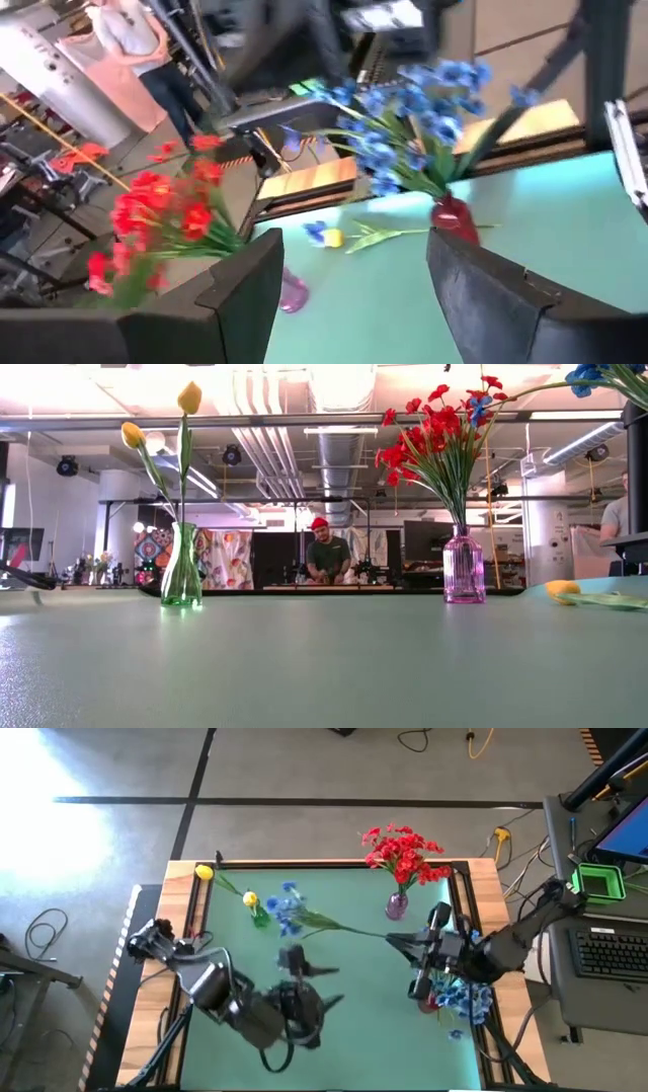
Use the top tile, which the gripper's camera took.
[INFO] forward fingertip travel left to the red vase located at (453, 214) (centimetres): 32.9
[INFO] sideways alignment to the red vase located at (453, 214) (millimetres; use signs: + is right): +169
